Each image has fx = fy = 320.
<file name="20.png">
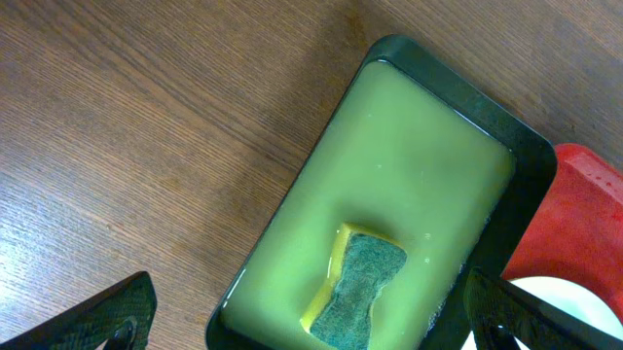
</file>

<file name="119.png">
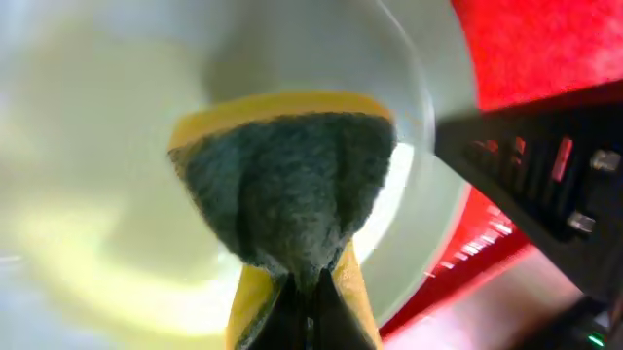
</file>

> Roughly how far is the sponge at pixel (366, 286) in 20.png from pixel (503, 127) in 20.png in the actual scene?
Roughly 7.0 inches.
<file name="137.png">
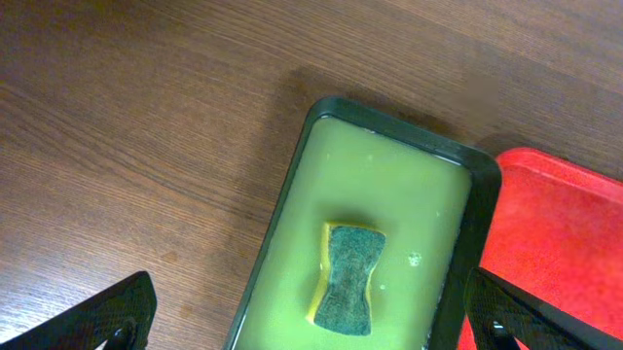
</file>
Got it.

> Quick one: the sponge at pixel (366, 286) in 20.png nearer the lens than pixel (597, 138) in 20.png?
yes
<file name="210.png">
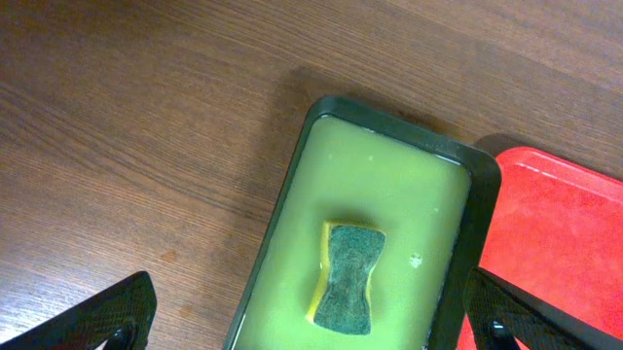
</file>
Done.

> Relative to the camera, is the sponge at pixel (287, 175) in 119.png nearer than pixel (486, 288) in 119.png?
yes
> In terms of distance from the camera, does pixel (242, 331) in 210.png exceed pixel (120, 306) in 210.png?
yes
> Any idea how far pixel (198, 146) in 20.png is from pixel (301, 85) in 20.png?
The distance is about 3.8 inches.
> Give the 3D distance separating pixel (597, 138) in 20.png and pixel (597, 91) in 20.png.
Straight line: 1.9 inches.
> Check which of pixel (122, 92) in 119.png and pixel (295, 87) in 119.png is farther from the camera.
Pixel (295, 87) in 119.png.
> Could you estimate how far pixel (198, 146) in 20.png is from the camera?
9.8 inches, roughly.
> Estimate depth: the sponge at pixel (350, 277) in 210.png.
I'd estimate 10.9 inches.
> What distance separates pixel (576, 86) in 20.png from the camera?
That's 12.3 inches.
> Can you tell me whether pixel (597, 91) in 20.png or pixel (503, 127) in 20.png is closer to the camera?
Pixel (503, 127) in 20.png sits closer.
